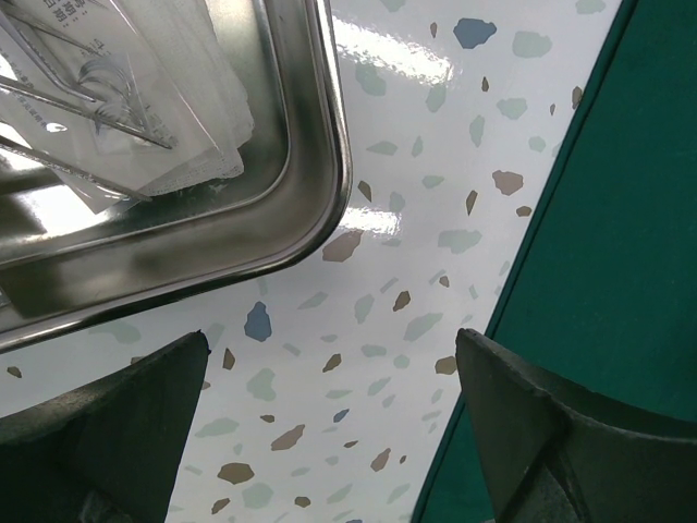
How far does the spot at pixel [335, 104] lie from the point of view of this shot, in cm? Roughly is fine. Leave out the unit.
12
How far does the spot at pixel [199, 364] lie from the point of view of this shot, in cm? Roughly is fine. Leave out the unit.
14
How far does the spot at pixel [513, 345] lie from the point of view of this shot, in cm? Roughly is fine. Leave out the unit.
27
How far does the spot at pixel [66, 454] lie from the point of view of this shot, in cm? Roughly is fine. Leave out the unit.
7
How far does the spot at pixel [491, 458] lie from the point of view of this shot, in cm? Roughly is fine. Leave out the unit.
11
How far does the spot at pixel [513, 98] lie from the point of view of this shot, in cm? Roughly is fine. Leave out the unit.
19
